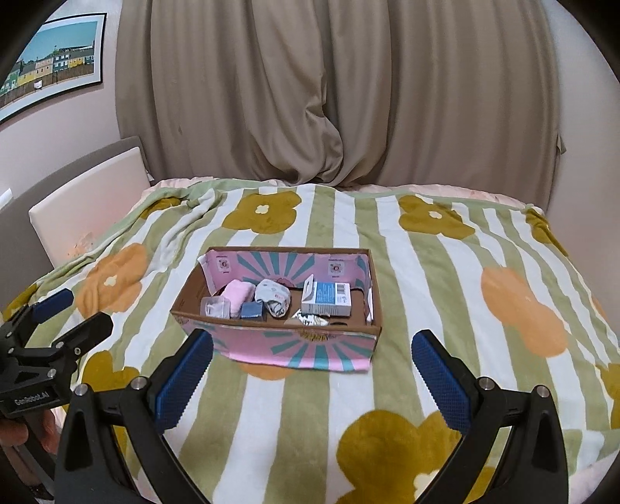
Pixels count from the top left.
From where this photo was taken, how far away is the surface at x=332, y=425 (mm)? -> 280 millimeters
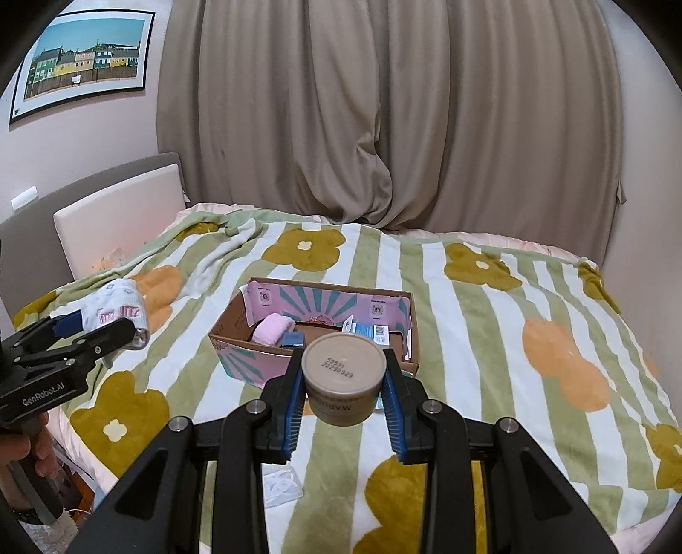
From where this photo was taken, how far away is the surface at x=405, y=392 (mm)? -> 90 millimeters
